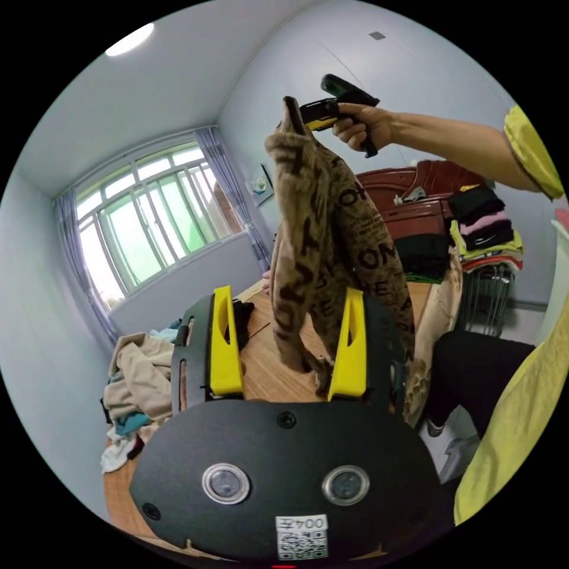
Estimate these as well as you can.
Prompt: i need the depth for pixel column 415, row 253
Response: 0.75 m.

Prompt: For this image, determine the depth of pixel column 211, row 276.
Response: 2.69 m.

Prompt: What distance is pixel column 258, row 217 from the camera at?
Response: 3.00 m.

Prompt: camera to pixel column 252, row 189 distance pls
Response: 2.72 m.

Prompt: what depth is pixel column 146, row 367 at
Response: 0.53 m.

